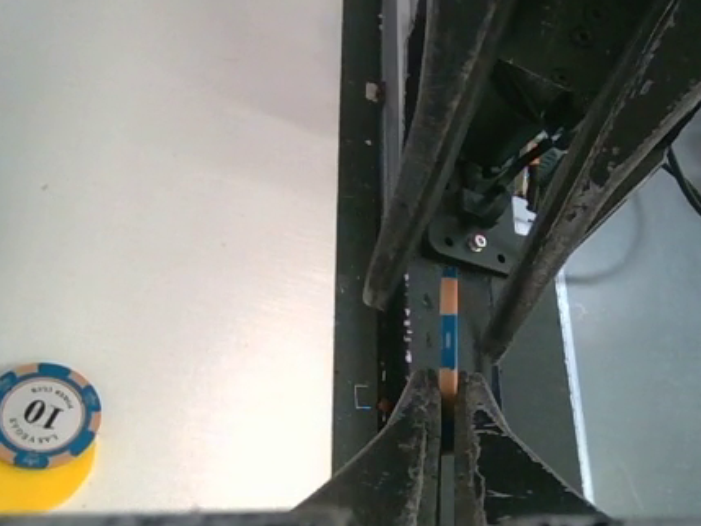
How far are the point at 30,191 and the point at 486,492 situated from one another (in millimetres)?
288

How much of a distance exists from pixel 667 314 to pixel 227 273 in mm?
340

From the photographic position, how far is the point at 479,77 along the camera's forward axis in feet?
0.424

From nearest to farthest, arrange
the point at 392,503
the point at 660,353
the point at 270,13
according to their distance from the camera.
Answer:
the point at 392,503 → the point at 270,13 → the point at 660,353

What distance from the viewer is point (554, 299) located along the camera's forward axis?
447 millimetres

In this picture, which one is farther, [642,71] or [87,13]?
[87,13]

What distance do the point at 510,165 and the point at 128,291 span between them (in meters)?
0.254

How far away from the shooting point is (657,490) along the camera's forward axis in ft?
1.372

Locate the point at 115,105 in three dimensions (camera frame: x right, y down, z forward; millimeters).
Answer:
(-110, -75, 360)

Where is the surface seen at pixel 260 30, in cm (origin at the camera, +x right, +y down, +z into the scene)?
(-5.0, -13.5, 43.0)

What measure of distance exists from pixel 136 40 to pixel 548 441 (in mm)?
310

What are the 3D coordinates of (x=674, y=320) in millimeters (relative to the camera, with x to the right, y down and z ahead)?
(248, 44, 508)

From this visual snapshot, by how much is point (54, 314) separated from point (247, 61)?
7.30 inches

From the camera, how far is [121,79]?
1.207ft

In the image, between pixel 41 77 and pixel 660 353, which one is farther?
pixel 660 353

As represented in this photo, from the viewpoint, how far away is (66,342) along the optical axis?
0.984 feet

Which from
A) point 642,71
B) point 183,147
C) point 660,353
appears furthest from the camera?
point 660,353

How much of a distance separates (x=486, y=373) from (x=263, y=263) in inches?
5.49

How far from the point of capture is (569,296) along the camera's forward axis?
45.8 cm

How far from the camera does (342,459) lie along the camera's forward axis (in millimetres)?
336

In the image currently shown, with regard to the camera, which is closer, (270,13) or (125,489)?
(125,489)

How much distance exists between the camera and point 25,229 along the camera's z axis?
31.2 cm

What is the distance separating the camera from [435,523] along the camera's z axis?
0.239 ft
